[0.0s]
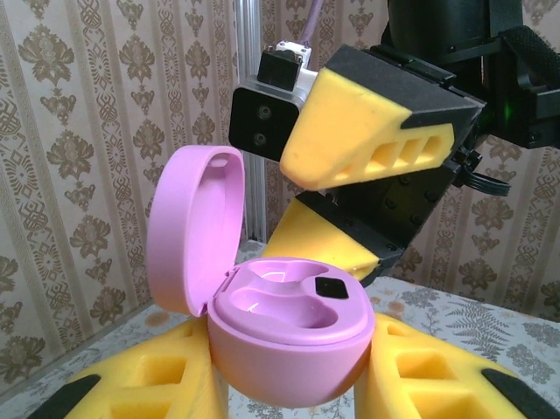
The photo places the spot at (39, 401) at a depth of 0.449 metres.
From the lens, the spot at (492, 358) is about 0.508 metres away.
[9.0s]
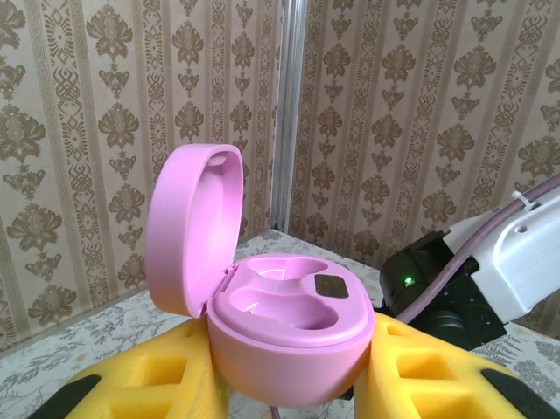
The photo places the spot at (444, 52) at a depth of 0.632 metres.
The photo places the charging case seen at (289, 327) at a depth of 0.070 metres.
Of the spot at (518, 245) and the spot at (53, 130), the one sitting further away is the spot at (53, 130).
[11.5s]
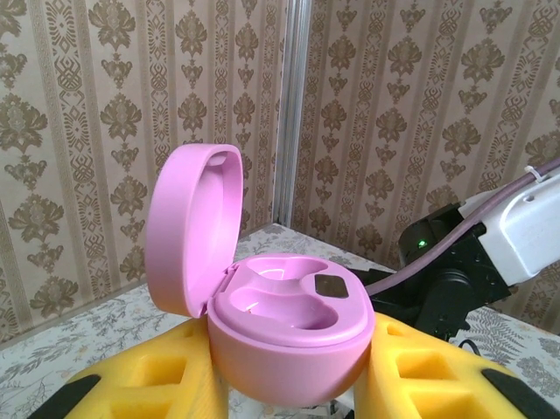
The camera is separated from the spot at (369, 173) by 0.787 metres.
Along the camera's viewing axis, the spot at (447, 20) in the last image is 0.617 metres out.
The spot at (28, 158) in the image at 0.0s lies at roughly 0.458 metres from the camera.
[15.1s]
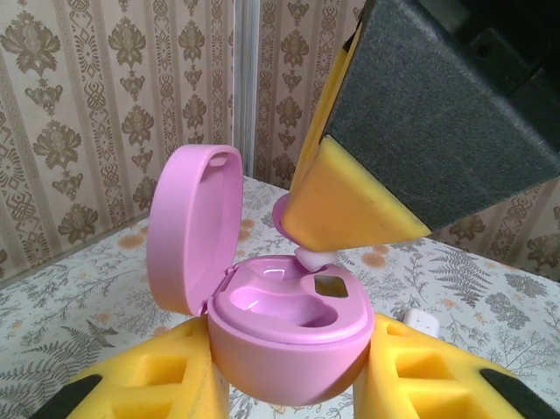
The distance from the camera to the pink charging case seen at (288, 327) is 0.067 metres.
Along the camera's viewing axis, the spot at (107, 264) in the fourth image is 0.515 metres out.
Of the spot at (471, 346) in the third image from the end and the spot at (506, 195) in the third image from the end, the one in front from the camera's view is the spot at (471, 346) in the third image from the end.
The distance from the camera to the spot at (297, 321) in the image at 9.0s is 0.080 metres.
